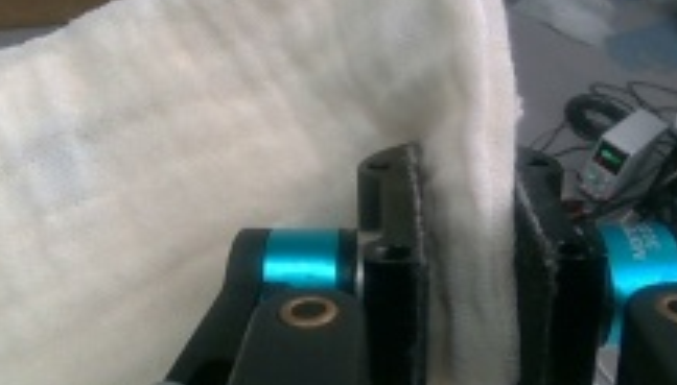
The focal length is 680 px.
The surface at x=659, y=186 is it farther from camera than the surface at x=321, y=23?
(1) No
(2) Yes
2
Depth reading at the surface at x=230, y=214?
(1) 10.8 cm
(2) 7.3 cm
1
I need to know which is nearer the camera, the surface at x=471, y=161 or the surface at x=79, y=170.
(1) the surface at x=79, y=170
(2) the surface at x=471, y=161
2
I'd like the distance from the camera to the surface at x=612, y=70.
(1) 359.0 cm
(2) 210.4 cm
2
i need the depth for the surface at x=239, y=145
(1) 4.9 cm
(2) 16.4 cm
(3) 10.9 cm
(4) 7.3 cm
3
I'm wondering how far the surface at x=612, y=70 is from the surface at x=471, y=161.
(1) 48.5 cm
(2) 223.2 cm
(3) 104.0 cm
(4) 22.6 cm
2
